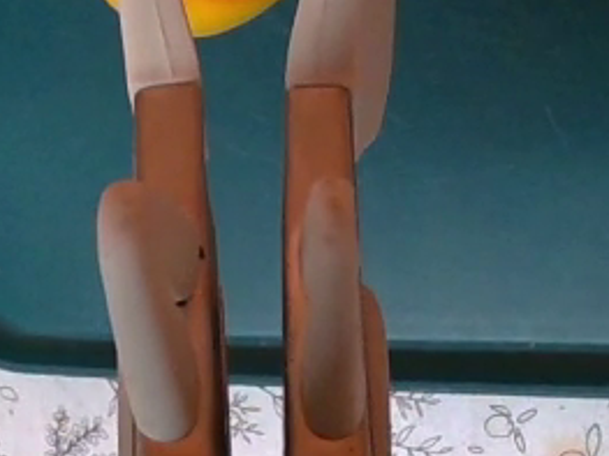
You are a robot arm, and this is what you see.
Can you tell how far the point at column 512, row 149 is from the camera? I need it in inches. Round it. 8 in
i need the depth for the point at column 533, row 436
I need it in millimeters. 224 mm
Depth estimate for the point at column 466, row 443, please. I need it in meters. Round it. 0.23 m
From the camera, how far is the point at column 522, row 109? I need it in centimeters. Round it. 21 cm
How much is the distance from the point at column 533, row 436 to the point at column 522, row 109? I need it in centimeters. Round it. 8 cm
